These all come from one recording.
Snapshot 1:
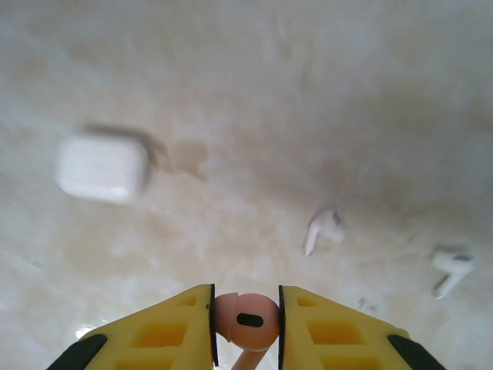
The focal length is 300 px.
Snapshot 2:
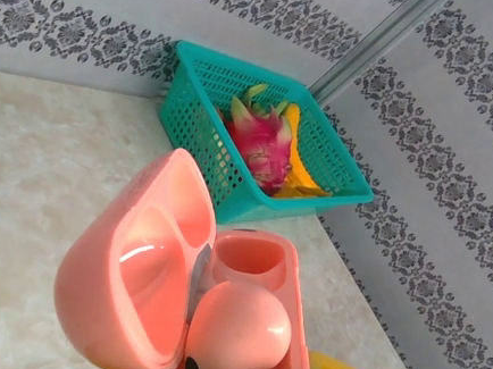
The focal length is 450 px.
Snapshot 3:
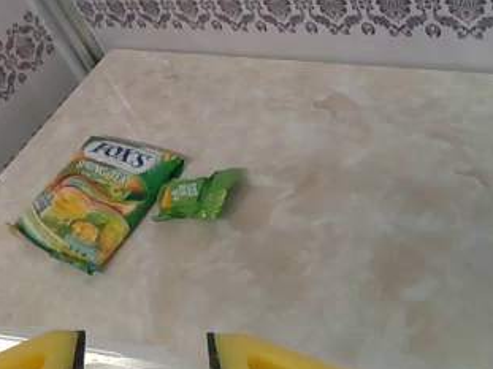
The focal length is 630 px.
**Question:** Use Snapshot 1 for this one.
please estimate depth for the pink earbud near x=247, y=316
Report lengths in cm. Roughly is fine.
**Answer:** 8

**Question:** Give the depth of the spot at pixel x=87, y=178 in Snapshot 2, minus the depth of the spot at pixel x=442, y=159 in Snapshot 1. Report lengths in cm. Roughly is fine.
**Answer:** 28

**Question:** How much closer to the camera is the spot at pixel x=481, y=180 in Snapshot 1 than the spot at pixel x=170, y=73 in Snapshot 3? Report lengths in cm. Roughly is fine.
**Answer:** 54

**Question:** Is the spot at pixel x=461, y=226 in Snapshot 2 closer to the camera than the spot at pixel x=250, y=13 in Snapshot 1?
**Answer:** nope

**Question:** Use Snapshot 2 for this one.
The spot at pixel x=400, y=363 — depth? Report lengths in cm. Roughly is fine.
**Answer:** 72

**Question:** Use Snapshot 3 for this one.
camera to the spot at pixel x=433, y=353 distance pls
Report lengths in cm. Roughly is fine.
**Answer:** 43

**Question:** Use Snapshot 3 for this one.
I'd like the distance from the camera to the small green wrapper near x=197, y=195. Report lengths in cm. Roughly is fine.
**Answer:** 56

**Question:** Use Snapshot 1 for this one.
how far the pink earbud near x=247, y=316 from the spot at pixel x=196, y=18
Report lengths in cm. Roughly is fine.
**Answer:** 22

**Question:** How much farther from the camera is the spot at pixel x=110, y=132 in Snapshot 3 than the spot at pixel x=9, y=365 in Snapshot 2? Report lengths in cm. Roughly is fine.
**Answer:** 39

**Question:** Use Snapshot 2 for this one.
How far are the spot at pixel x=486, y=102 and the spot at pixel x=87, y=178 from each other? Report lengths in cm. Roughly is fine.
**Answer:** 63

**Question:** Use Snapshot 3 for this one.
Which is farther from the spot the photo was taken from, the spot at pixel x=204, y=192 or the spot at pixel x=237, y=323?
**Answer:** spot at pixel x=204, y=192

